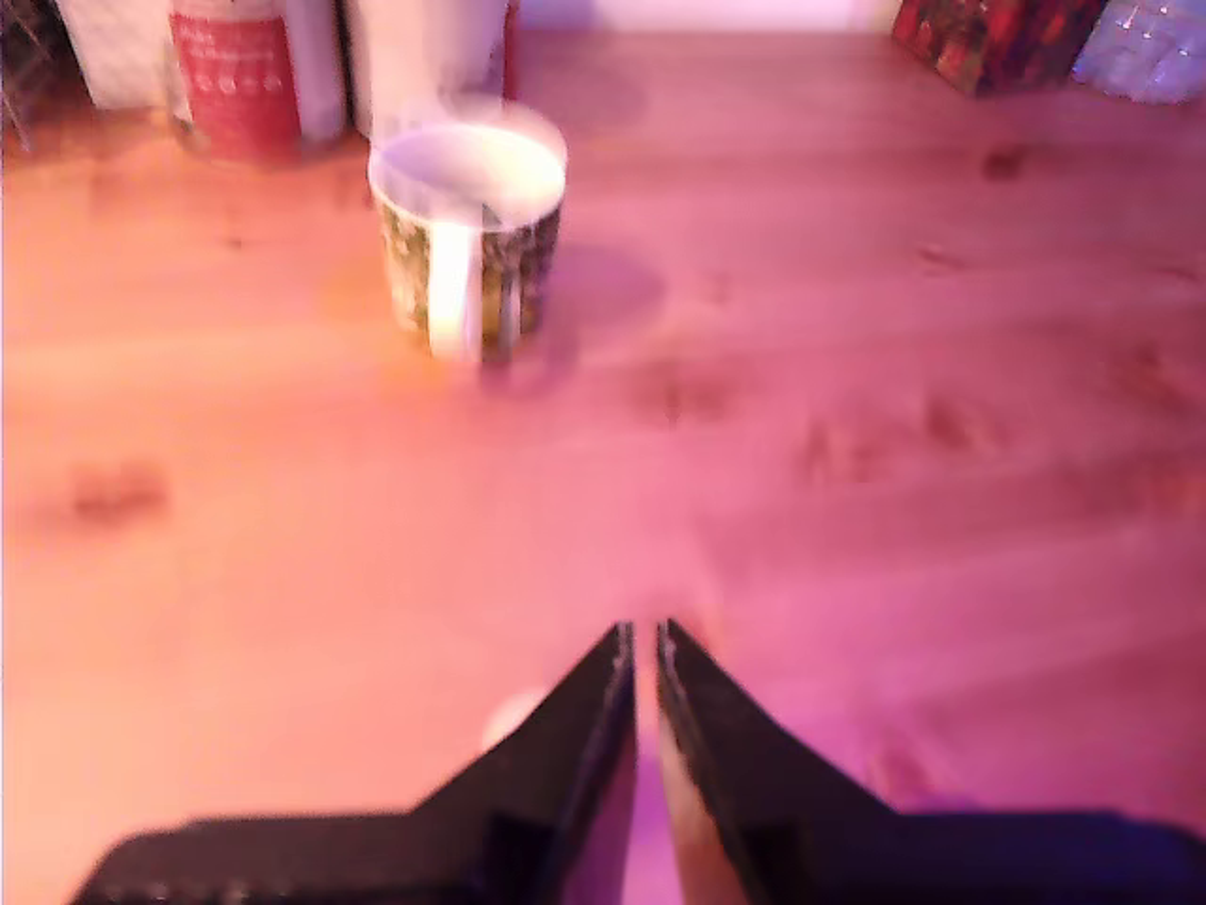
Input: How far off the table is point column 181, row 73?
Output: Relative to the table, the height of point column 181, row 73 is 5.2 cm.
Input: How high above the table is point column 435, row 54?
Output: Point column 435, row 54 is 6.6 cm above the table.
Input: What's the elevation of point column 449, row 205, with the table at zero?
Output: Measured up from the table, point column 449, row 205 is at 4.4 cm.
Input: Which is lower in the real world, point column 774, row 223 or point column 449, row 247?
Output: Of point column 774, row 223 and point column 449, row 247, point column 774, row 223 is lower.
